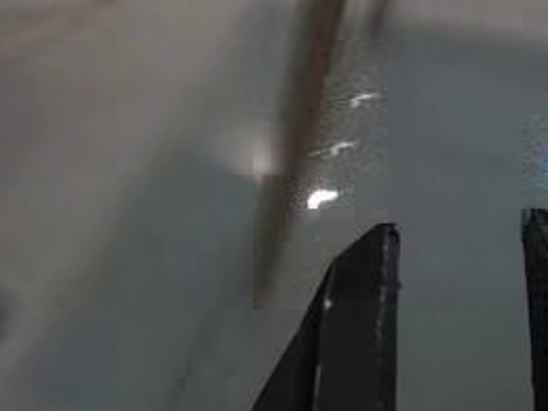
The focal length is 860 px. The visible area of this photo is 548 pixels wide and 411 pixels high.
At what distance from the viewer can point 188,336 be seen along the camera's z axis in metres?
1.034

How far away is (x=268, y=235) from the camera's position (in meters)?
0.999

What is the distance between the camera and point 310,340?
0.087 metres

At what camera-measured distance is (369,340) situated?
8.1cm

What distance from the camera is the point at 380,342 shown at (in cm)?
8.2

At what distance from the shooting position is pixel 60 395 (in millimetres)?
994
